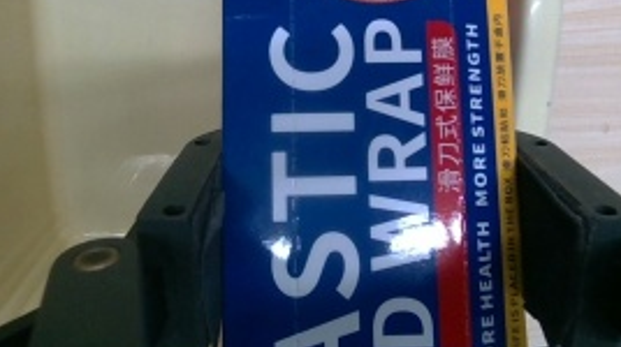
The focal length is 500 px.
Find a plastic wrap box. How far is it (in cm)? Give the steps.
Location: (358, 144)
Endpoints: (223, 134), (515, 134)
Span in pixels = 515 - 223 = 292 px
Actual span ~ 5.0 cm
Depth = focal length * actual span / span in pixels = 500 * 5.0 / 292 = 8.6 cm
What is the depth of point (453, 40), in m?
0.088
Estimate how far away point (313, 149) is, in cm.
8.5
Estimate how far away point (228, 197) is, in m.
0.084
